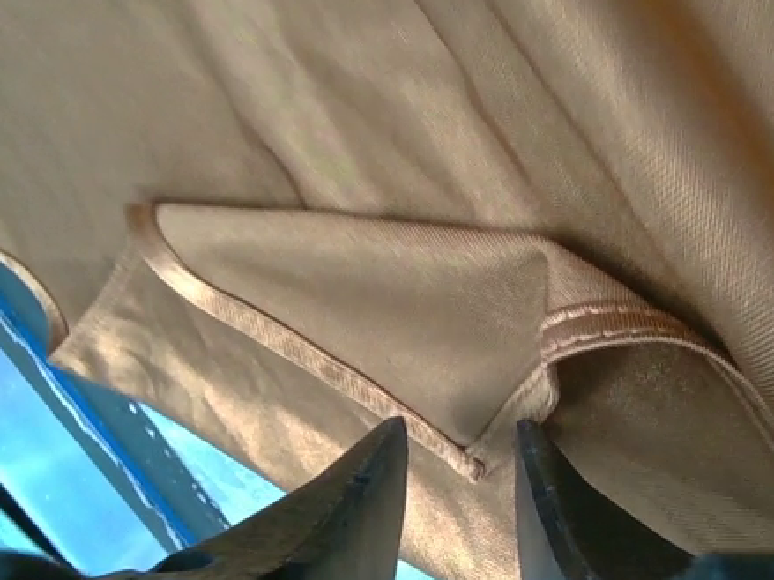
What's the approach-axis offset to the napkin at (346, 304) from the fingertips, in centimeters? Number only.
4
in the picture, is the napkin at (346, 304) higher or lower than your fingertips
higher
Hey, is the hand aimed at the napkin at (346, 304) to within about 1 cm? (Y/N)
N
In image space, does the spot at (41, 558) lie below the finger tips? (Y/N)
Y
